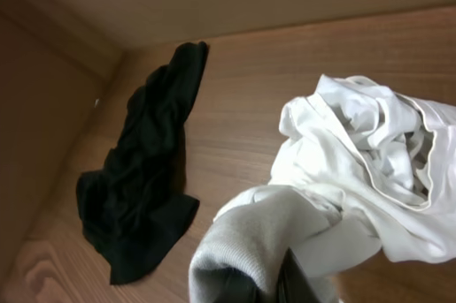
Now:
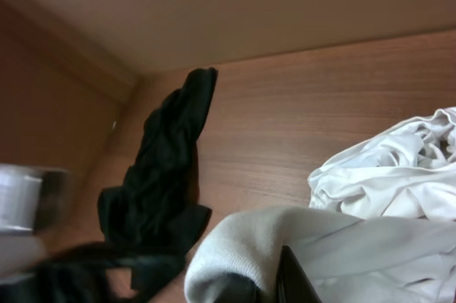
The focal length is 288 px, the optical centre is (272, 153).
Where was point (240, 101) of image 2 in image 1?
[233, 80]
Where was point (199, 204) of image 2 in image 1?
[186, 194]
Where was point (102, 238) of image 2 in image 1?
[80, 228]
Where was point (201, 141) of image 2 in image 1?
[189, 124]
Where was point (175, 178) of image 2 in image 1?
[159, 165]
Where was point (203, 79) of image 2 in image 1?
[192, 54]
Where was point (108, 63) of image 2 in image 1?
[88, 34]
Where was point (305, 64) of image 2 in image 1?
[307, 40]
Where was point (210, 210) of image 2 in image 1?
[197, 201]
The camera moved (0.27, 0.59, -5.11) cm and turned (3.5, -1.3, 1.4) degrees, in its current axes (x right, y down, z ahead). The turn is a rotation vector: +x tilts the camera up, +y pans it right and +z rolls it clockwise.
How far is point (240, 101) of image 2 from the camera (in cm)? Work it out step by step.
In image 1: (233, 80)
Lens distortion: small
Corrected for the turn = (233, 80) rotated by (-3.5, 1.3, -1.4) degrees = (239, 100)
Disparity in x = 239 - 240 = -1 px, too small to triangulate
Estimated depth ~ 58.7 cm
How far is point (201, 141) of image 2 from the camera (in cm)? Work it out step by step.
In image 1: (189, 124)
Lens distortion: small
Corrected for the turn = (189, 124) rotated by (-3.5, 1.3, -1.4) degrees = (196, 144)
Disparity in x = 196 - 201 = -5 px, too small to triangulate
Estimated depth ~ 60.6 cm
